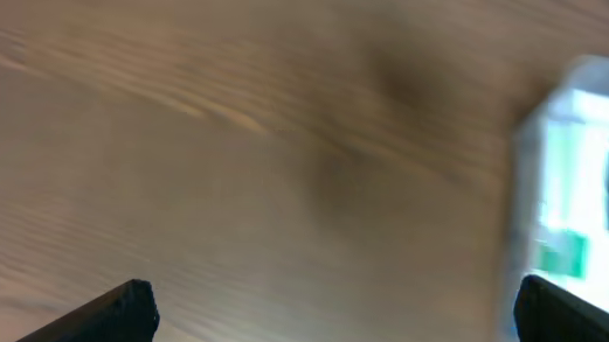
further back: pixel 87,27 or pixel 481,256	pixel 87,27
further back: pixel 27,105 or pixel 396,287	pixel 27,105
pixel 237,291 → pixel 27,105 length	259 millimetres
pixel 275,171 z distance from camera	339 millimetres
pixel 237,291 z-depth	315 millimetres
